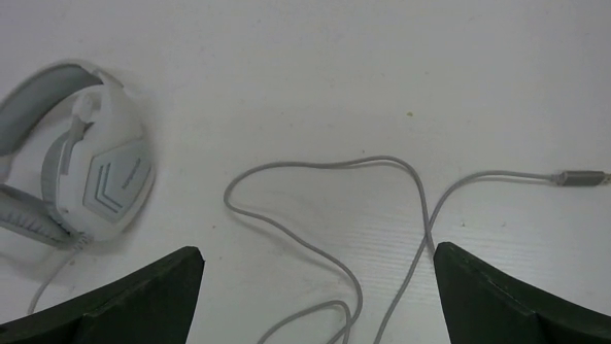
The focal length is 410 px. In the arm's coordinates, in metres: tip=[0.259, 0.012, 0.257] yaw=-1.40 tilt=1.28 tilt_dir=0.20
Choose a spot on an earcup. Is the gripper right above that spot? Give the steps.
Earcup: at (52, 161)
Going straight down, the gripper lands at: (358, 324)
Offset right in the image ≈ -0.261 m
Offset up in the image ≈ 0.133 m
Image right, in the arm's axes = (cos(yaw), sin(yaw)) = (cos(-1.40), sin(-1.40)) = (0.170, -0.985)
Image up, in the arm's axes = (-sin(yaw), cos(yaw)) = (0.985, 0.170)
Move = offset right × image right + offset up × image up = -0.261 × (0.170, -0.985) + 0.133 × (0.985, 0.170) = (0.087, 0.280) m
Target = tip + move = (0.259, 0.012) + (0.087, 0.280) = (0.346, 0.292) m
Length of the move = √(0.087² + 0.280²) = 0.293 m
Lined up (within 0.02 m)? 0.293 ≥ 0.02, so no
